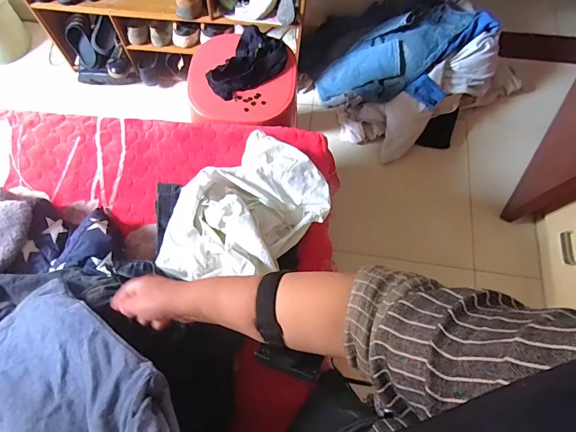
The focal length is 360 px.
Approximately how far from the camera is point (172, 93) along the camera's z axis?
4.940 feet

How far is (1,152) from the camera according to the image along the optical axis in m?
0.855

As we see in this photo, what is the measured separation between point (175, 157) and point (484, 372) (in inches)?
31.89

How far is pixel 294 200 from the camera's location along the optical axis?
0.818 metres

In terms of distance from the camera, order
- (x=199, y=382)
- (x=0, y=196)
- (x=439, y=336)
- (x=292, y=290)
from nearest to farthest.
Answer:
(x=439, y=336) < (x=292, y=290) < (x=199, y=382) < (x=0, y=196)

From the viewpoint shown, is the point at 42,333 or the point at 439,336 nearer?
the point at 439,336

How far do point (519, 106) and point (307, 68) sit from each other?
3.122ft

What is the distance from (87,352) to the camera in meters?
0.473

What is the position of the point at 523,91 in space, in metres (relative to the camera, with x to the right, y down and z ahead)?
(1.002, -0.540, 1.694)

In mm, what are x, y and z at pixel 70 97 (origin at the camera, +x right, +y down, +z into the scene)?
(-878, -480, 1368)

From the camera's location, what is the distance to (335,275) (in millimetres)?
337

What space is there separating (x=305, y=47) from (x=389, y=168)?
0.622m

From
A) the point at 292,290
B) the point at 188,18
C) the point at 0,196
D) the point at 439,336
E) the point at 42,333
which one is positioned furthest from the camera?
the point at 188,18

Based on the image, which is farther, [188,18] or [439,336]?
[188,18]

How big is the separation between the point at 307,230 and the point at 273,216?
81 mm

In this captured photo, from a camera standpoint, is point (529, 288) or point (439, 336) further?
point (529, 288)

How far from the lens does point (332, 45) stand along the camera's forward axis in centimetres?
152.7

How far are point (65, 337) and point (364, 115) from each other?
1.266m

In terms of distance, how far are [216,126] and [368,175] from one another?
0.761 meters

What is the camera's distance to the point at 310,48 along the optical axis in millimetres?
1544

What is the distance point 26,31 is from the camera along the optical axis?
1.567 metres

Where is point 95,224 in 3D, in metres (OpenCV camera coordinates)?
(-0.402, 0.017, 0.717)

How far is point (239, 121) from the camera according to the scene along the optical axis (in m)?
0.921
